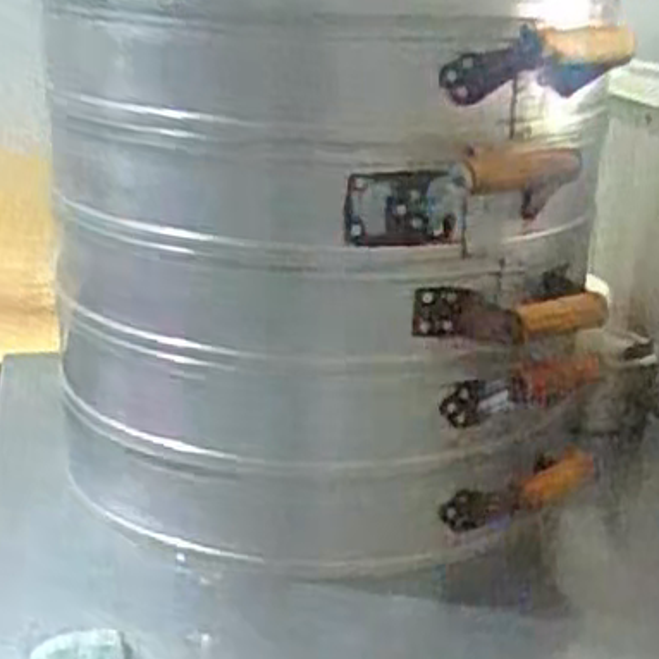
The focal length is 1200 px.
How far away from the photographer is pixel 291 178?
967mm

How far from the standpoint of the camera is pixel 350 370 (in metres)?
1.02

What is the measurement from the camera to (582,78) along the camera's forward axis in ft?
3.32

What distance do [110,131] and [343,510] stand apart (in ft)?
1.26

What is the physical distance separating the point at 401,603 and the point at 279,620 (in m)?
0.11

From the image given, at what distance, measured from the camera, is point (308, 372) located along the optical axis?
1.02 metres

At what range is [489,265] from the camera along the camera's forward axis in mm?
1003

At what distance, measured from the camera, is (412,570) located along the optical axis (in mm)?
1101

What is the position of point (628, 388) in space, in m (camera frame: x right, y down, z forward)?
(0.327, 0.064, 1.289)

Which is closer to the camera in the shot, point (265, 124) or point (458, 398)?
point (265, 124)

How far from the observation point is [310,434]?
3.394 ft

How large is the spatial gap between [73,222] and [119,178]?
0.460 feet

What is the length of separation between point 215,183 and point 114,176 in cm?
8.6

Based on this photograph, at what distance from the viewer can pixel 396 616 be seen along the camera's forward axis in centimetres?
102.6

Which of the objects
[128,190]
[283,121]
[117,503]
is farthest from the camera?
[117,503]

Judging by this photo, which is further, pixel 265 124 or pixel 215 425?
pixel 215 425

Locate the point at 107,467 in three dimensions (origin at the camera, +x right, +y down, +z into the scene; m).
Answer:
(-0.211, 0.131, 1.146)

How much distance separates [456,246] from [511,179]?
72 mm

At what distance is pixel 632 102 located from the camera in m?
1.44

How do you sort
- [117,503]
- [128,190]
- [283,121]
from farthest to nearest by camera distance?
1. [117,503]
2. [128,190]
3. [283,121]

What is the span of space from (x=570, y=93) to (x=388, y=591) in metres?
0.46

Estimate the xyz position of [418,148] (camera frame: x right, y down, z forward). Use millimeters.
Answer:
(67, -136, 901)

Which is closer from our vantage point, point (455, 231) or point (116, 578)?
point (455, 231)
